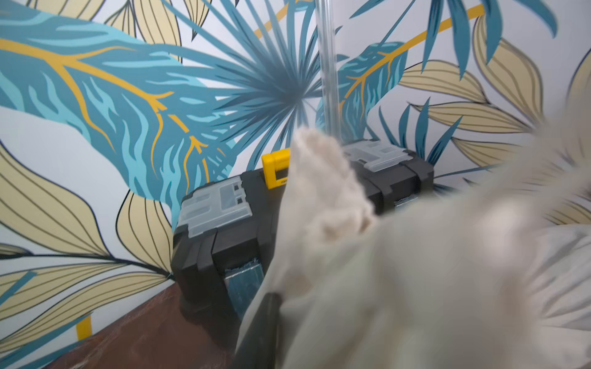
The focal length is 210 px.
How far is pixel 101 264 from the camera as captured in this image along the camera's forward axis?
0.360m

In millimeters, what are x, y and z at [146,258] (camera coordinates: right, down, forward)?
(-292, 138, 405)

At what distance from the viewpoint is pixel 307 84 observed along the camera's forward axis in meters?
0.586

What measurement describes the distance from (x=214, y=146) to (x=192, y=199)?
155mm

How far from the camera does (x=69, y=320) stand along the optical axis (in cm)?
34.6

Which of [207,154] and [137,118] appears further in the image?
[207,154]

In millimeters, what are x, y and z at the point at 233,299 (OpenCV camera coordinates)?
(-76, 134, 256)

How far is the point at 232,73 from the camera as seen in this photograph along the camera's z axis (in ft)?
1.454

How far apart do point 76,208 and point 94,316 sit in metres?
0.191

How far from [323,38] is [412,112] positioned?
303 mm

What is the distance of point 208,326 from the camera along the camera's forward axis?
27.0 centimetres

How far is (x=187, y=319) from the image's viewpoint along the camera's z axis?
0.254m

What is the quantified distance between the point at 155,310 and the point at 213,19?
0.531 meters

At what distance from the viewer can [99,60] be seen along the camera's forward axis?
0.309 metres

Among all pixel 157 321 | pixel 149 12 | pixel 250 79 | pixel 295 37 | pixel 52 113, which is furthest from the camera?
pixel 295 37

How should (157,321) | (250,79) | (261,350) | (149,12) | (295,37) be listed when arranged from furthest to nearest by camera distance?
(295,37), (250,79), (157,321), (149,12), (261,350)

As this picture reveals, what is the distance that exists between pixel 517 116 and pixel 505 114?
0.66 inches

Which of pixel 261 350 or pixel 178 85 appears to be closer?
pixel 261 350

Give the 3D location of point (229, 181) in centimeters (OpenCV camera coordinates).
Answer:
(-11.7, -0.3, 36.7)

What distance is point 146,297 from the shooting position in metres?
0.418

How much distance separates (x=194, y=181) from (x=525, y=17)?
2.072 ft

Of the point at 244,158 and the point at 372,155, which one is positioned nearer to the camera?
the point at 372,155

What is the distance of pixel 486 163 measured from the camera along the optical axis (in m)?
0.428
